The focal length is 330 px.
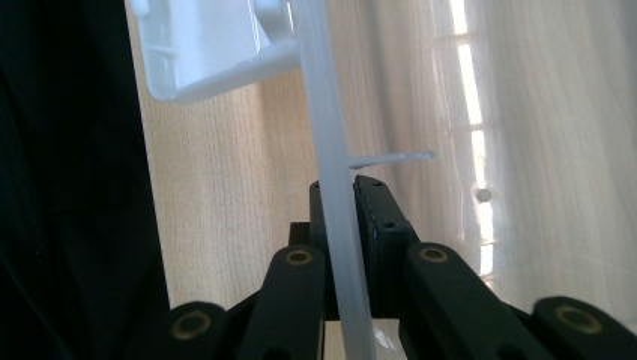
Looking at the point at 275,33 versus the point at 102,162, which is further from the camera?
the point at 102,162

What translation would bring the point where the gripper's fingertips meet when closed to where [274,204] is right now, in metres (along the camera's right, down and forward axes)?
(-0.030, 0.003, 0.044)

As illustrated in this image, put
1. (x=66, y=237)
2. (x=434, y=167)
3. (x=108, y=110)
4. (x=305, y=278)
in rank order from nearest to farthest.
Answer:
(x=305, y=278), (x=434, y=167), (x=66, y=237), (x=108, y=110)

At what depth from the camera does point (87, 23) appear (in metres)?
0.20

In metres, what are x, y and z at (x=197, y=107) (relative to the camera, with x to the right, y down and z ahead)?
(-0.058, -0.036, 0.156)

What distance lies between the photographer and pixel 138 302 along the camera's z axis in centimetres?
21.5

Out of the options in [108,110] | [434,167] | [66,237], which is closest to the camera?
[434,167]

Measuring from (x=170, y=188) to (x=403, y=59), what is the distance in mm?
128

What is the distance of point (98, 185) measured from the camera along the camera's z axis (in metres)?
0.19

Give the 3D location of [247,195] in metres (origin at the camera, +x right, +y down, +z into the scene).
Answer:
(-0.034, 0.007, 0.157)

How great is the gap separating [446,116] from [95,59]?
21.2 cm

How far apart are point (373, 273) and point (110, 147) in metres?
0.19

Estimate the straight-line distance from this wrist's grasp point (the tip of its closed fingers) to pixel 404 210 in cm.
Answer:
5.5

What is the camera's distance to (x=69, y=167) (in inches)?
7.21

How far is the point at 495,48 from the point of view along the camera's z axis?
0.509 ft

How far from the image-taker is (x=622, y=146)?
15.6 centimetres

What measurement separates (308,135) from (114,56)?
147 millimetres

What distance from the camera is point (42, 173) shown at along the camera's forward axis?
0.17 m

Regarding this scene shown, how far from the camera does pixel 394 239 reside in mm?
74

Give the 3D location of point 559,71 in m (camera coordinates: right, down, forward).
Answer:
(0.116, -0.053, 0.155)

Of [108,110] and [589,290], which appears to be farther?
[108,110]

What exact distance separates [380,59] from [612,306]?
0.538ft

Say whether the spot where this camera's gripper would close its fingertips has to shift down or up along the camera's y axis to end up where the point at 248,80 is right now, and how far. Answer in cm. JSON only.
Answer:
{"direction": "up", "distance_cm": 3.4}

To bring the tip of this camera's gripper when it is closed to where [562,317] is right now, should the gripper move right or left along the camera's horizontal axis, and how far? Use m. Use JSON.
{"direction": "right", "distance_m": 0.031}

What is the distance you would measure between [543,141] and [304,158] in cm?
11.5

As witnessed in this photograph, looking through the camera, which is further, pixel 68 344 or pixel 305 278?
pixel 68 344

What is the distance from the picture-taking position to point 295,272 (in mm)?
66
